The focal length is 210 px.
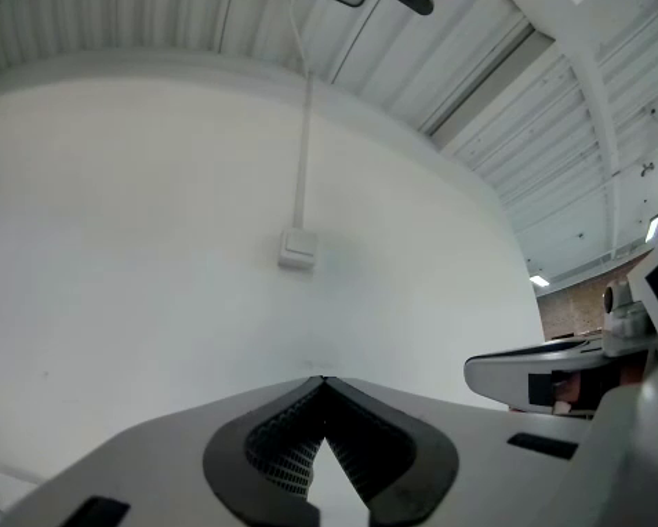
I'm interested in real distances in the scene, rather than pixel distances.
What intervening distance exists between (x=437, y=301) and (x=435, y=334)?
0.382 ft

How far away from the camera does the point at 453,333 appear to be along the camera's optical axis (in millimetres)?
628

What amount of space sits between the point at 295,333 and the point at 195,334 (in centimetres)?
20.1

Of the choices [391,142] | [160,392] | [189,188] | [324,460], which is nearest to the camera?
[160,392]

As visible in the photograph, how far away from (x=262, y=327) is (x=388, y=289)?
354 mm

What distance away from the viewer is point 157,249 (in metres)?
0.36

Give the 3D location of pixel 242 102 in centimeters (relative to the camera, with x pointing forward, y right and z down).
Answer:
(64.0, -32.0, -60.6)

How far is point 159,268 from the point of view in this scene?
35.2 cm

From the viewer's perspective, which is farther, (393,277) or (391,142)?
(391,142)

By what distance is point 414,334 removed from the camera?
55.3cm

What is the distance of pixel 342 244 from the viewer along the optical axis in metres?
0.56

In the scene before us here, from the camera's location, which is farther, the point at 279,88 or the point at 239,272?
the point at 279,88

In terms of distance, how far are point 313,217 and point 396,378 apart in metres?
0.48

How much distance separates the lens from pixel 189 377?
0.30 m

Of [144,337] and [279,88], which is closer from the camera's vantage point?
[144,337]

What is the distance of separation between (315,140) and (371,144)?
11.70 inches

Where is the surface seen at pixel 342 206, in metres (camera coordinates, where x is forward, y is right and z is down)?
(0.623, 0.042, -0.175)

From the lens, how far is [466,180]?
1.26m

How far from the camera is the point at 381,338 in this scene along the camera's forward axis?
0.50 m

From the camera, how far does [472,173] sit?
1.41 metres

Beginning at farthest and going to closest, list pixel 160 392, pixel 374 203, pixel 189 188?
1. pixel 374 203
2. pixel 189 188
3. pixel 160 392

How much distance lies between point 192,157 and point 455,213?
112.0cm

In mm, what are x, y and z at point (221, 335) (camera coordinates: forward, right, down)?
(359, -207, 138)
